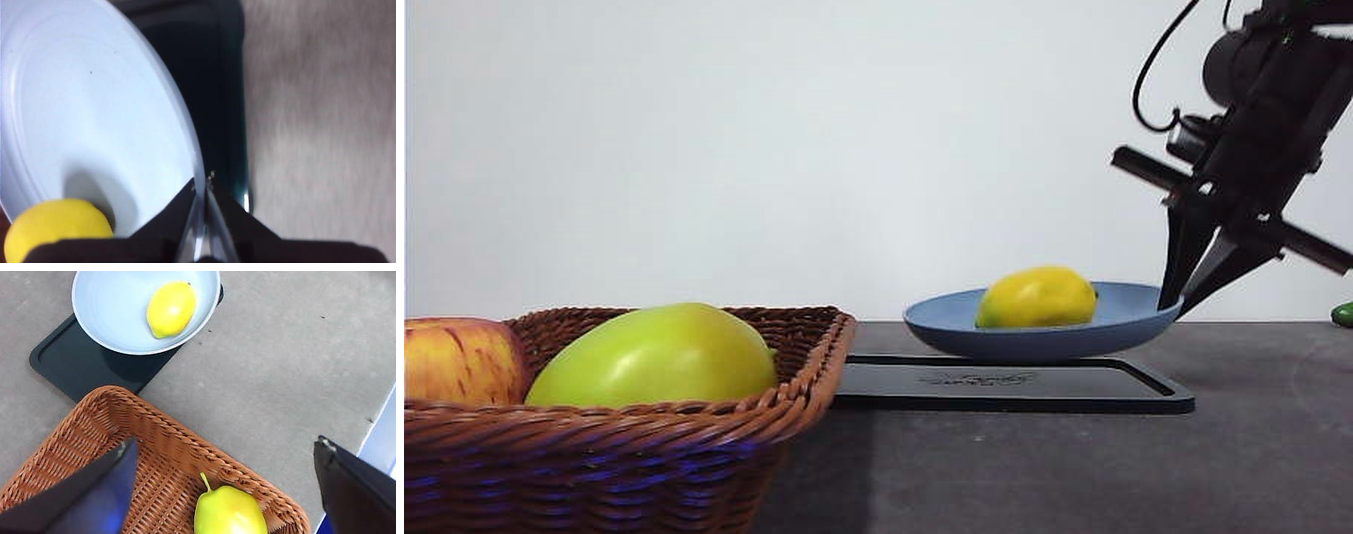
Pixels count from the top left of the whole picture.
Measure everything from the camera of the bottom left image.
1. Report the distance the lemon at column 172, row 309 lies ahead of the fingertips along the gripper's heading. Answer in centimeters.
40.2
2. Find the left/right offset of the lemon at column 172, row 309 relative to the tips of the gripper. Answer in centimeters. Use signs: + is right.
-7.5
